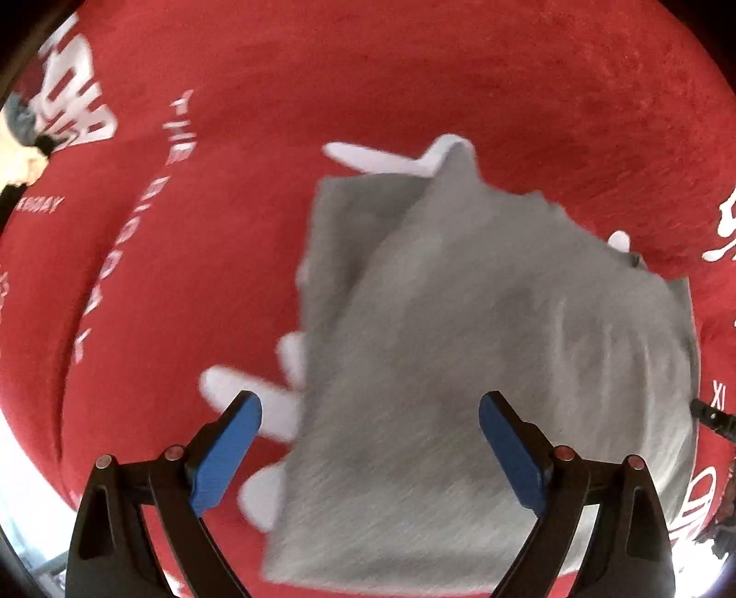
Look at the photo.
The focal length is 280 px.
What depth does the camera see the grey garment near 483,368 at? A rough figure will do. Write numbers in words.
Fifteen centimetres
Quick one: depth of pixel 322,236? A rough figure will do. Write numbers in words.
Fifteen centimetres
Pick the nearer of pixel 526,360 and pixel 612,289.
Pixel 526,360
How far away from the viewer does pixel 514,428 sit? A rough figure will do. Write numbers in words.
Eight centimetres
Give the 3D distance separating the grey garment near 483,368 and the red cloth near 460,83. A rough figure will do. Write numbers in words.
Eighteen centimetres
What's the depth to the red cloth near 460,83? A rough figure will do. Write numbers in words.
Thirteen centimetres
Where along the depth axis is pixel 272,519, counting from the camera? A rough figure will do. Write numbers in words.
Twelve centimetres
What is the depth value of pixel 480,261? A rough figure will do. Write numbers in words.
Sixteen centimetres
